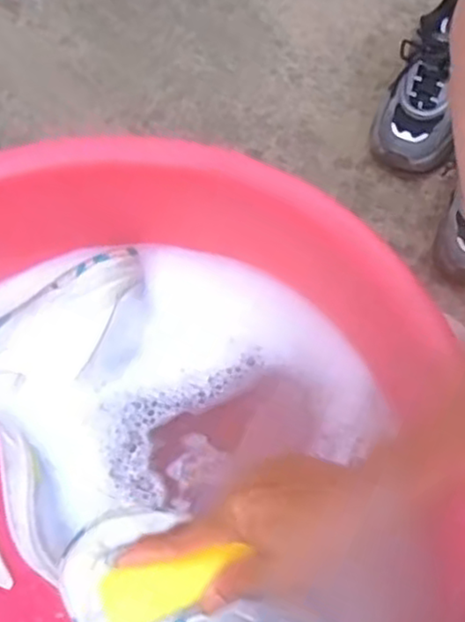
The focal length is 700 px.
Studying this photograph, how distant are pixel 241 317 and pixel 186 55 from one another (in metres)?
0.515

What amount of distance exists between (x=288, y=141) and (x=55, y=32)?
428 millimetres

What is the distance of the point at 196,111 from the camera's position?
102.7cm

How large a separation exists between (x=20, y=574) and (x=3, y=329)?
242 mm

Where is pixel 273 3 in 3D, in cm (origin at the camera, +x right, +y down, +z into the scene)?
(6.9, -47.6, 112.0)

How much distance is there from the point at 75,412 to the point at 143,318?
0.375 feet

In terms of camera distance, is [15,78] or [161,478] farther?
[15,78]

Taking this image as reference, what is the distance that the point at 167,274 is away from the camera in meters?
0.763

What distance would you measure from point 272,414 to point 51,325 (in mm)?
238

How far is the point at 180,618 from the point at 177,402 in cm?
33.0

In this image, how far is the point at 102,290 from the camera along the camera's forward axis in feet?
2.456

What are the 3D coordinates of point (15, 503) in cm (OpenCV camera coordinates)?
(-18.6, 17.0, 65.7)

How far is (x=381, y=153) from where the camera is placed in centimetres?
89.0

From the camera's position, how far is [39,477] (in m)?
0.699

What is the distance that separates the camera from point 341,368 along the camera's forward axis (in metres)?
0.712

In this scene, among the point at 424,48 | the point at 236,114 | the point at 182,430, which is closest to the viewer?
the point at 182,430

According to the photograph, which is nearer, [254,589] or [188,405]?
[254,589]

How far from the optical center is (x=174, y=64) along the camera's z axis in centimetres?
107.4

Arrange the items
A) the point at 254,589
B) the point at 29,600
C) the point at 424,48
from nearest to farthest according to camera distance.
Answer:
the point at 254,589, the point at 29,600, the point at 424,48

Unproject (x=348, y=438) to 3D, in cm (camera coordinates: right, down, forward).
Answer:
(11.4, 12.6, 67.7)

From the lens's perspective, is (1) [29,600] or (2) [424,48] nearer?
(1) [29,600]

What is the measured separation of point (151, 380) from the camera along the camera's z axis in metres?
0.741

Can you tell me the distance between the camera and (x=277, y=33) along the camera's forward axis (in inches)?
42.62
